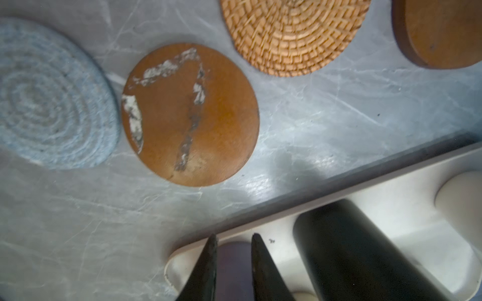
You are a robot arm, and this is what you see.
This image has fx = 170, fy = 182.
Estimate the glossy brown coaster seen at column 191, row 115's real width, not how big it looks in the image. 10.7 cm.
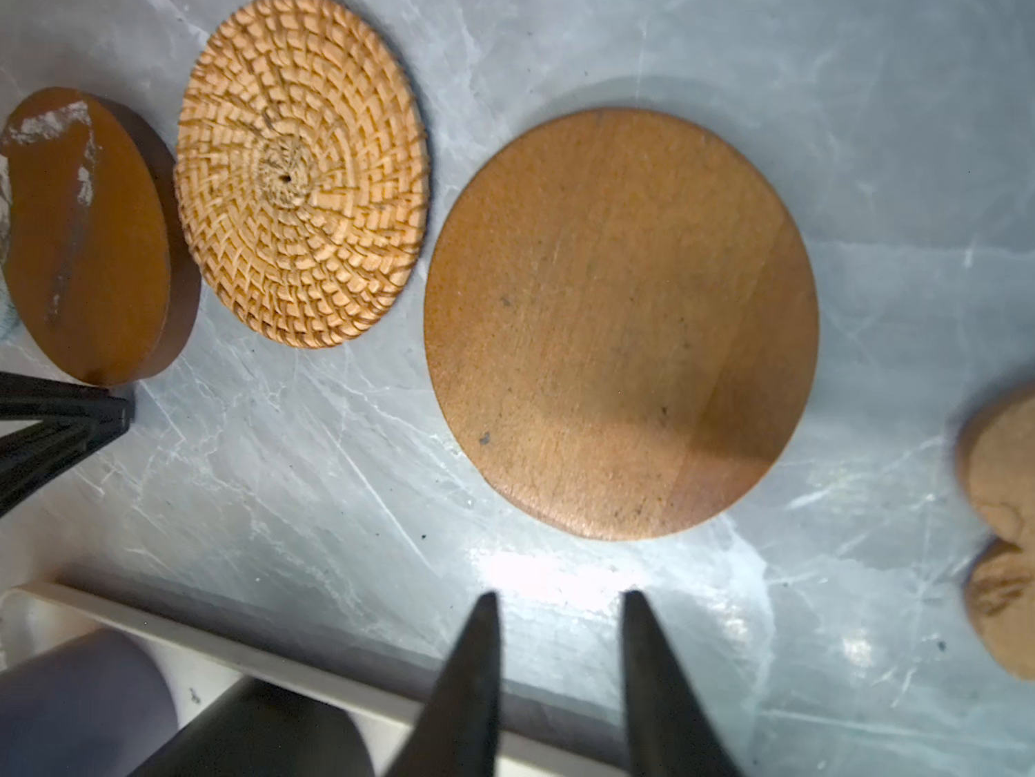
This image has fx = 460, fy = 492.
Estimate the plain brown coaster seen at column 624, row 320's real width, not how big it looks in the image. 10.9 cm.
